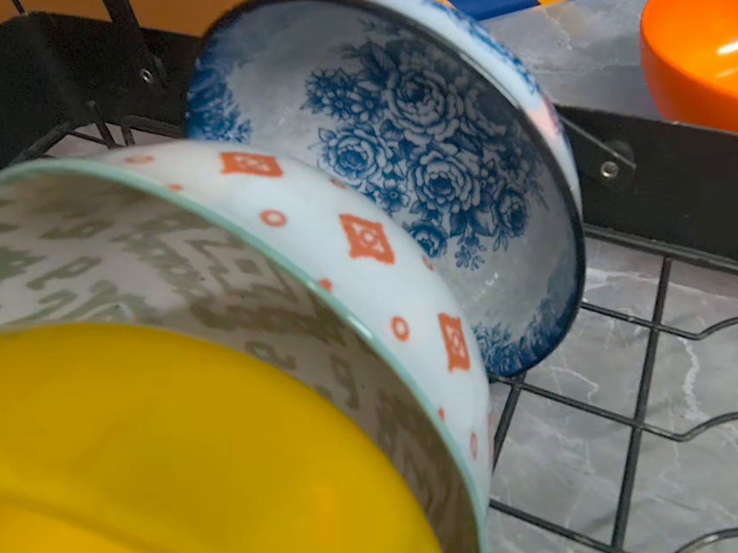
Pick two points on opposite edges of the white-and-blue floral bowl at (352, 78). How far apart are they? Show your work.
Physical span ≈ 9.8 cm
Opposite edges: (238, 6), (584, 276)
Span in pixels = √((584 - 238)² + (276 - 6)²) = 439 px
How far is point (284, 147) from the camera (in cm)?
18.9
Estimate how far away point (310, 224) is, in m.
0.090
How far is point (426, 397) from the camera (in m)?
0.087
